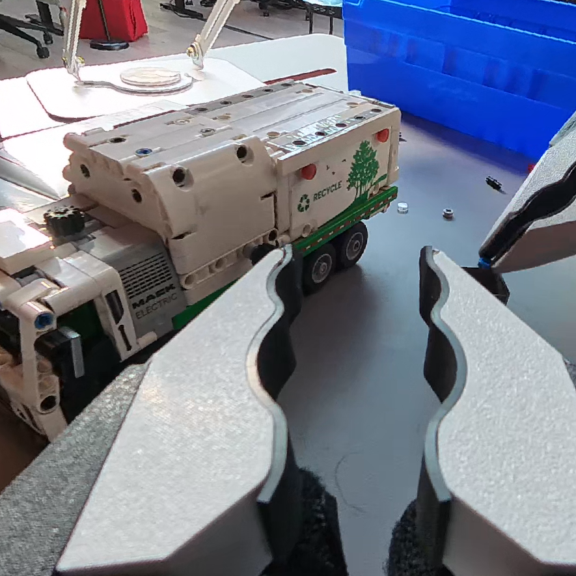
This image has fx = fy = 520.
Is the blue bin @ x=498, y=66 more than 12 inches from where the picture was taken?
Yes
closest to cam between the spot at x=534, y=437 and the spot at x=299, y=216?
The spot at x=534, y=437
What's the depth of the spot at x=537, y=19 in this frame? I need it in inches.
23.3 inches
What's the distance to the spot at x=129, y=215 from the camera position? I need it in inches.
8.7 inches
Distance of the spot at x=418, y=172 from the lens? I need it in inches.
17.3 inches
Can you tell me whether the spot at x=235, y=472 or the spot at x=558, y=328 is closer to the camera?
The spot at x=235, y=472
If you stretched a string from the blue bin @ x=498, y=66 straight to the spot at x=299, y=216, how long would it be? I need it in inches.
12.3 inches
